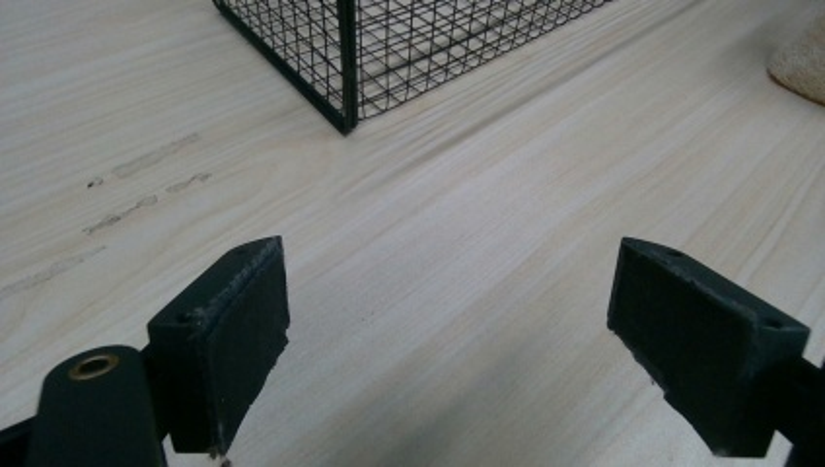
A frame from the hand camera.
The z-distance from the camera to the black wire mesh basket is 0.181 m.
